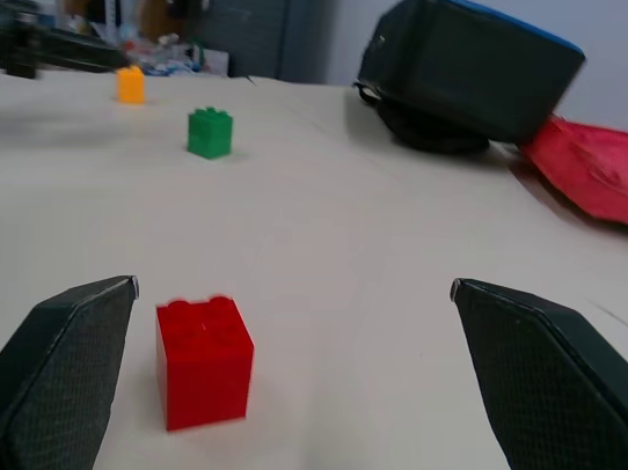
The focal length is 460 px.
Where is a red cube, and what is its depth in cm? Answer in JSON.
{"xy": [205, 360], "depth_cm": 14.4}
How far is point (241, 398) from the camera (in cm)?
16.3
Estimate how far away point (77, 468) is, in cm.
7.0
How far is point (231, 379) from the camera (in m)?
0.153
